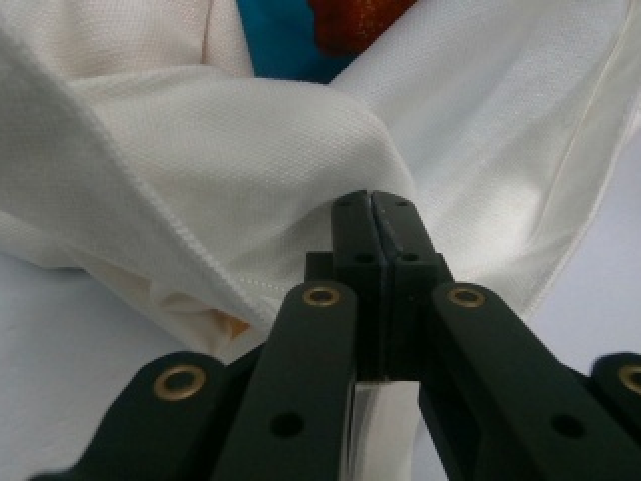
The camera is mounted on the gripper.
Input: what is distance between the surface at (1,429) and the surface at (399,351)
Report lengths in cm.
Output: about 10.4 cm
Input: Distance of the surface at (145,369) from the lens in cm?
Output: about 6.4 cm
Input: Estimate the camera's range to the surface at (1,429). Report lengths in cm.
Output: about 11.4 cm
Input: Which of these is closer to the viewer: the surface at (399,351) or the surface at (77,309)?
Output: the surface at (399,351)
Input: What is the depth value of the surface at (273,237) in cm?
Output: about 11.4 cm
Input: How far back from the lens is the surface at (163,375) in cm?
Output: about 6.3 cm
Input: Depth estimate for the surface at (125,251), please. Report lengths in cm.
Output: about 9.3 cm
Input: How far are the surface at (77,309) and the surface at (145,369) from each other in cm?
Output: about 7.7 cm
